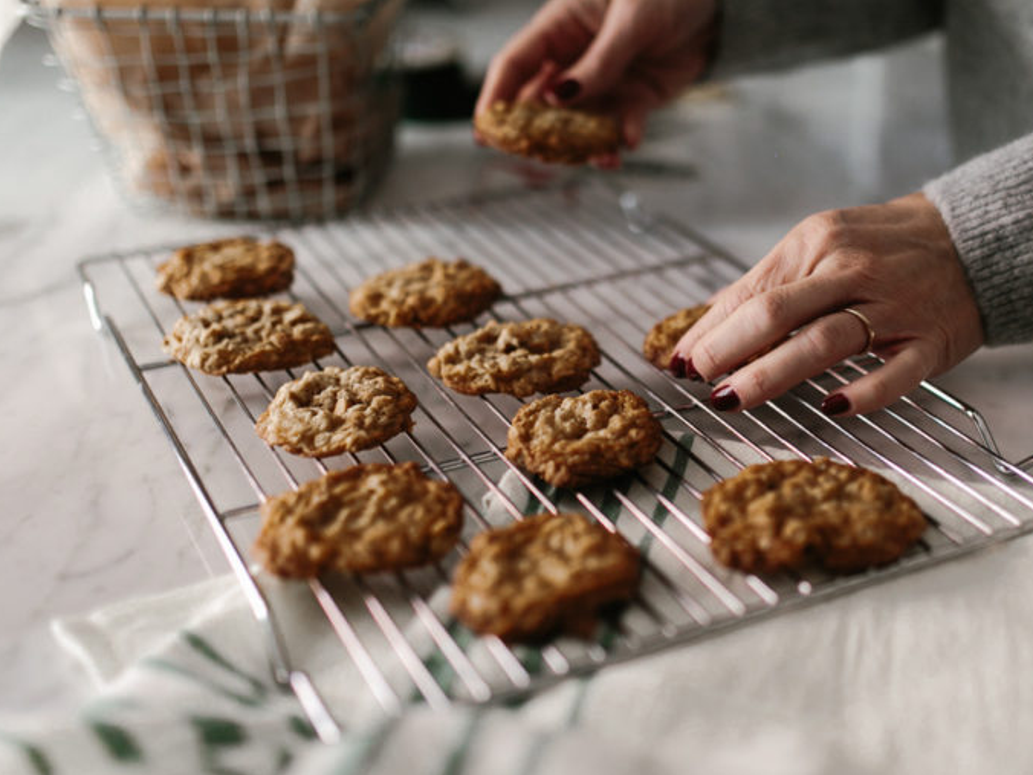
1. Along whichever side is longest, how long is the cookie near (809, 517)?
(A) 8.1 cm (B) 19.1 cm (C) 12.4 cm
(A)
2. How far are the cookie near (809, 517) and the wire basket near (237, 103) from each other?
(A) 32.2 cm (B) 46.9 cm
(B)
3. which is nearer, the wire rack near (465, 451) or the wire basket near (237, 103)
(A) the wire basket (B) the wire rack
(B)
